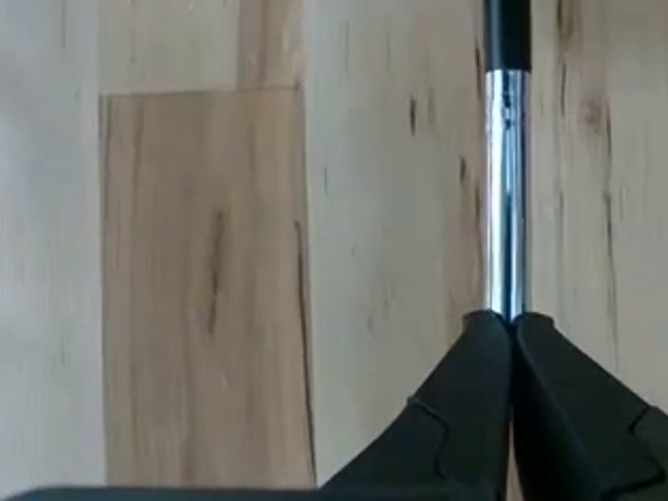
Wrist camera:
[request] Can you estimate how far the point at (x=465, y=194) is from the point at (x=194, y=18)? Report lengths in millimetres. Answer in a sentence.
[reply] The point at (x=194, y=18) and the point at (x=465, y=194) sit about 68 mm from each other.
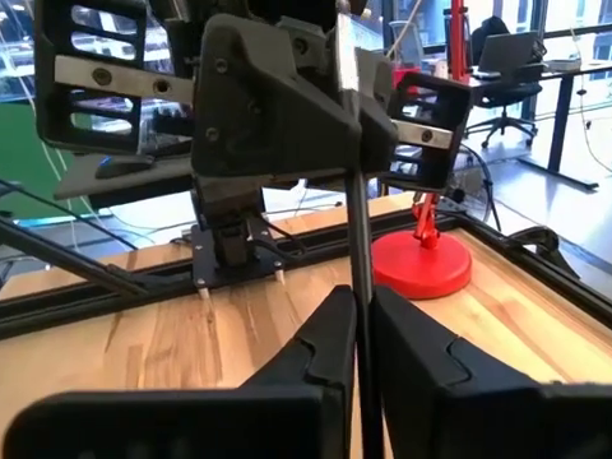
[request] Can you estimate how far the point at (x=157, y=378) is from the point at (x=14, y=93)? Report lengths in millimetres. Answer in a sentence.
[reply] The point at (x=14, y=93) and the point at (x=157, y=378) sit about 3338 mm from each other.
